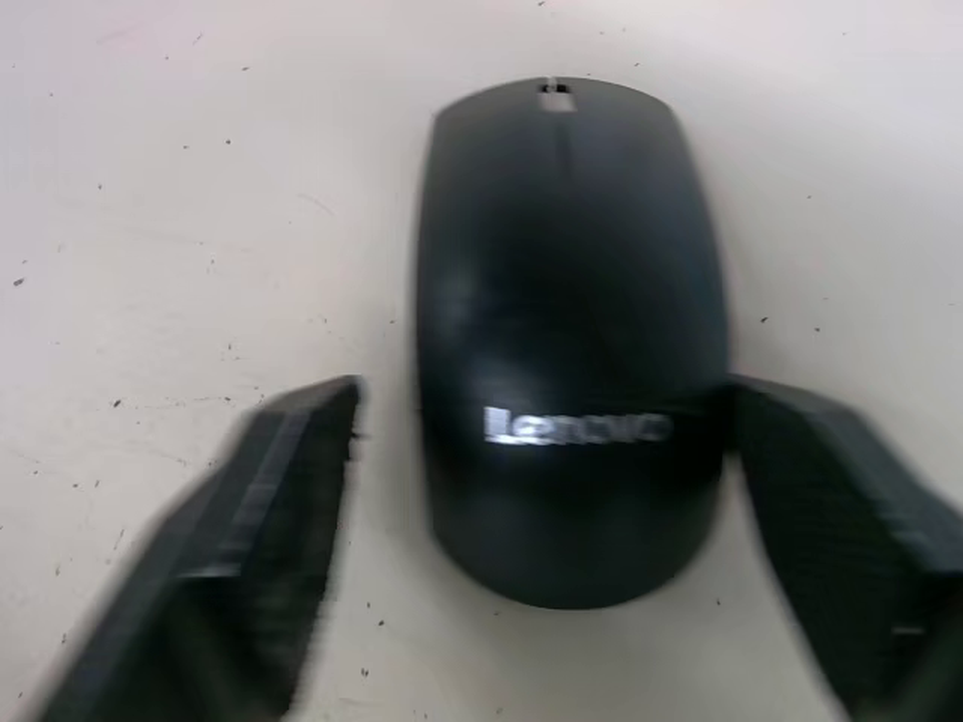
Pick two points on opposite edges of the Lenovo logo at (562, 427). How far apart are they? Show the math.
Physical size ≈ 2.9 cm
Edges: (484, 425), (672, 432)
Size in the image = √((672 - 484)² + (432 - 425)²) = 188 px
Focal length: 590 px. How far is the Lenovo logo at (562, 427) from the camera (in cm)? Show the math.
Distance from the camera = focal length × physical size / size in the image = 590 × 2.9 / 188 = 9.1 cm
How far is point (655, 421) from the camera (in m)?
0.09
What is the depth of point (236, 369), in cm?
11.7
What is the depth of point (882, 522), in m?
0.06
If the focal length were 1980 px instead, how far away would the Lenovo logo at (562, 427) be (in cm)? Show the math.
Distance from the camera = focal length × physical size / size in the image = 1980 × 2.9 / 188 = 30.5 cm
